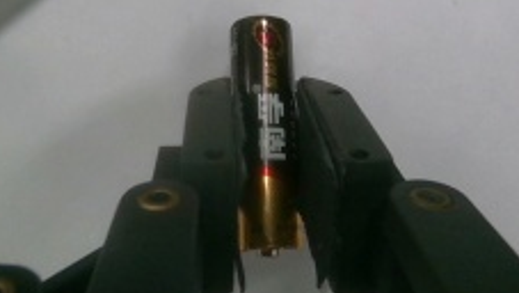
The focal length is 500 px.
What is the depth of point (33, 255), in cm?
10.8
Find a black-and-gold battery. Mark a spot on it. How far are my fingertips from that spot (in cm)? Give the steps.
Where the fingertips would meet: pixel (259, 122), depth ≈ 11.4 cm
Black-and-gold battery: pixel (261, 69), depth ≈ 9.1 cm
Forward = object depth − fingertip depth = 9.1 − 11.4 = -2.3 cm
Right of the fingertips ≈ -0.1 cm
Down from the fingertips ≈ -1.1 cm
Distance = √(forward² + right² + down²) = √((-2.3)² + (-0.1)² + (-1.1)²) = 2.6 cm
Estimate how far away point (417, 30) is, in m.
0.14
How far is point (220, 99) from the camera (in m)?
0.09
